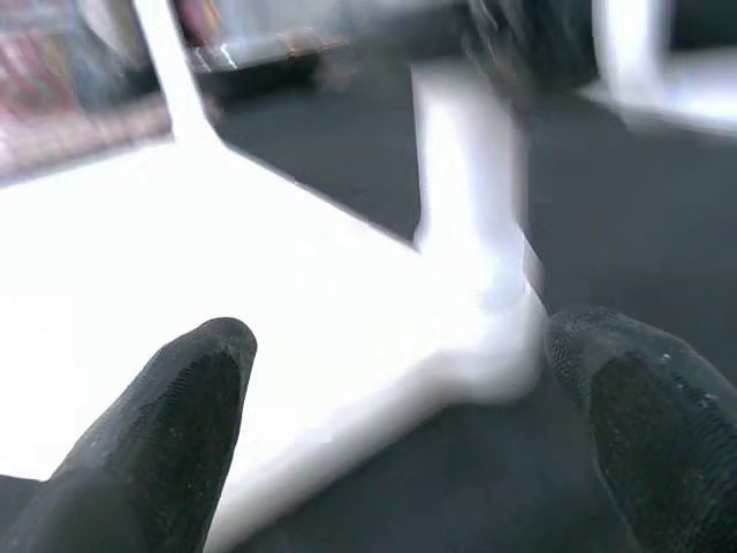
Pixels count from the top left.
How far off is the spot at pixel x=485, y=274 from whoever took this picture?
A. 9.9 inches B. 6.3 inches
B
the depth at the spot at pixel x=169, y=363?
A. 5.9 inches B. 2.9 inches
B
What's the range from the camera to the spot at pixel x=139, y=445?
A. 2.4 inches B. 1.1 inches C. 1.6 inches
A
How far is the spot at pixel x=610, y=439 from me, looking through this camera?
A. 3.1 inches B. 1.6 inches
A
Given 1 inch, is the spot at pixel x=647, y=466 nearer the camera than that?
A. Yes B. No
B
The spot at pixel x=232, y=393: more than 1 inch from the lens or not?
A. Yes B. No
A
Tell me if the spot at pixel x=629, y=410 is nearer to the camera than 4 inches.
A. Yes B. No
A
